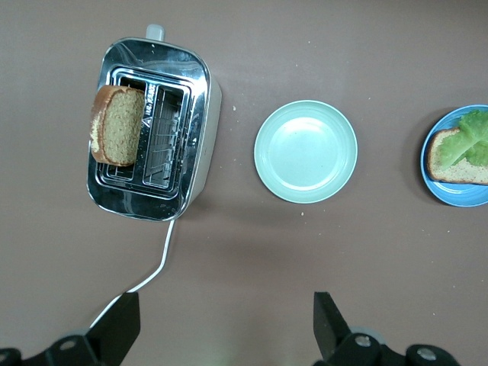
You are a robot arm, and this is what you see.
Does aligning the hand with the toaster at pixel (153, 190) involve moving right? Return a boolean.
False
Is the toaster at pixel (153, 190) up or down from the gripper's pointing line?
Up
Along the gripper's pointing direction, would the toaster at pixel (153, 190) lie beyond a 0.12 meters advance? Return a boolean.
True
